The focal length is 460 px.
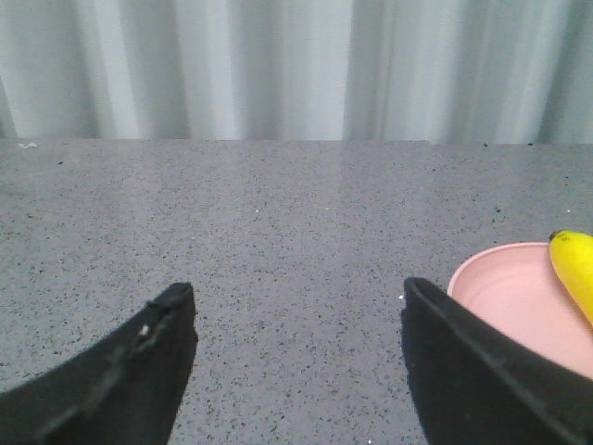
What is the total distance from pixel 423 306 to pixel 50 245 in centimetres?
39.9

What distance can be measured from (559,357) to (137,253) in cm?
33.4

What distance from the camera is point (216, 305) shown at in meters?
0.346

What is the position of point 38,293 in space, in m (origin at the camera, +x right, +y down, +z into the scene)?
(-0.198, 0.068, 0.354)

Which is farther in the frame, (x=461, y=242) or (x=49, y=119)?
(x=49, y=119)

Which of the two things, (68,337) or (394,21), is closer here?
(68,337)

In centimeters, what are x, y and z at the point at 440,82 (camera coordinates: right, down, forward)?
(19.9, -16.8, 63.6)

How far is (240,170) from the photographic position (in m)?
0.566

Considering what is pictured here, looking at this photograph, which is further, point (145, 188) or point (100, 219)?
point (145, 188)

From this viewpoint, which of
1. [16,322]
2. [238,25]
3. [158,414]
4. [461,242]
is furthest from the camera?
[238,25]

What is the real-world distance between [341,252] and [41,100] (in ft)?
1.567

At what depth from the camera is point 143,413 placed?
0.264 feet

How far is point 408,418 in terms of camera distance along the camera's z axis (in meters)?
0.265

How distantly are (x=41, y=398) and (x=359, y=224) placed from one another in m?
0.406

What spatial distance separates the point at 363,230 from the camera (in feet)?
1.464

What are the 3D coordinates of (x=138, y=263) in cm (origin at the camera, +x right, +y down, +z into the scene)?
(-13.5, 5.1, 39.0)

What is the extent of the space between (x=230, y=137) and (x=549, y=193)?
0.420 metres

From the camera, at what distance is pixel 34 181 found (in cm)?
52.4

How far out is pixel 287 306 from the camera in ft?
1.137

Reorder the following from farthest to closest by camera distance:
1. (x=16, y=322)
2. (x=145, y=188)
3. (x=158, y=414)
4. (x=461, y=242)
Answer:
1. (x=145, y=188)
2. (x=461, y=242)
3. (x=16, y=322)
4. (x=158, y=414)

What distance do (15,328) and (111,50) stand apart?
40.3 cm

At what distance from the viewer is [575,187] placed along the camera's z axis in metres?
0.545

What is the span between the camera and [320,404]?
0.892ft
